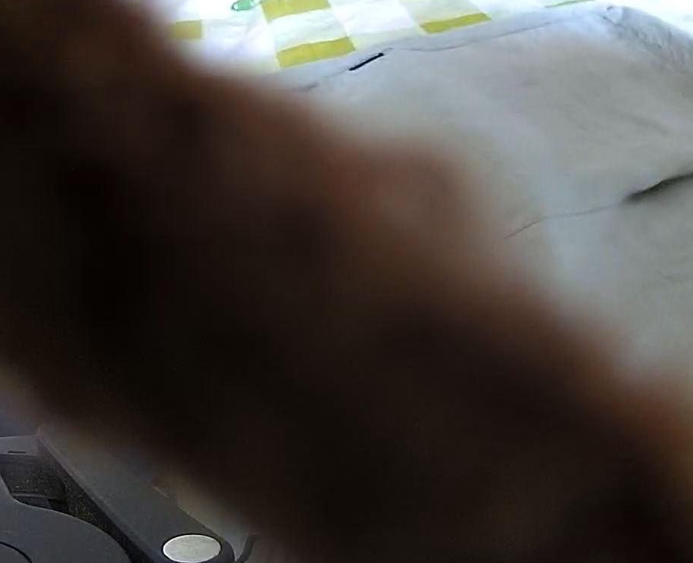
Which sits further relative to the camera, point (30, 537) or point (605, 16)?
point (605, 16)

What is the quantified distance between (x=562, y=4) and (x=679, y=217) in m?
0.262

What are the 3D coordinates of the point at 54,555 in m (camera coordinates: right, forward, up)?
(-0.032, 0.051, -0.031)

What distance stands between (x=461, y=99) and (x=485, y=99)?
0.048 ft

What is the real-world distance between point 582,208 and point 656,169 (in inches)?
2.07

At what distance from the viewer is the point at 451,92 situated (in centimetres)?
32.8

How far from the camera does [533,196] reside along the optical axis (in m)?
0.261

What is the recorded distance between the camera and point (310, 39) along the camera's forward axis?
1.299 ft

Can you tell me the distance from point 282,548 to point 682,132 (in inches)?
12.81

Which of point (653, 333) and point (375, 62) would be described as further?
point (375, 62)

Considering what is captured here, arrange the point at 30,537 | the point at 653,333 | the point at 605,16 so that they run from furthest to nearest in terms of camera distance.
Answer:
1. the point at 605,16
2. the point at 653,333
3. the point at 30,537

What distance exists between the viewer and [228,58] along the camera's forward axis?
391mm

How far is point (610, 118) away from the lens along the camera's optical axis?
0.978 feet

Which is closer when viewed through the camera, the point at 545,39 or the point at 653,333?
the point at 653,333

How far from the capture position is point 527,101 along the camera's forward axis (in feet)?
1.033

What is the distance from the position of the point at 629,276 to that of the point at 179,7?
0.466m

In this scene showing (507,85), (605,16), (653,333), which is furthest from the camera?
(605,16)

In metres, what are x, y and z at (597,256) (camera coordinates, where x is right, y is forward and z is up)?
(0.111, 0.233, 0.010)

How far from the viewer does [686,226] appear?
0.235m

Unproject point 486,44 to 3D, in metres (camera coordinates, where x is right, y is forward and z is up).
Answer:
(0.099, 0.367, 0.167)

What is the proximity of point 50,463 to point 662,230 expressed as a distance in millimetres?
256

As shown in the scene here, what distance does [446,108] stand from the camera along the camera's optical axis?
0.316m

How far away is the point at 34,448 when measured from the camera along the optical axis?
7.5cm
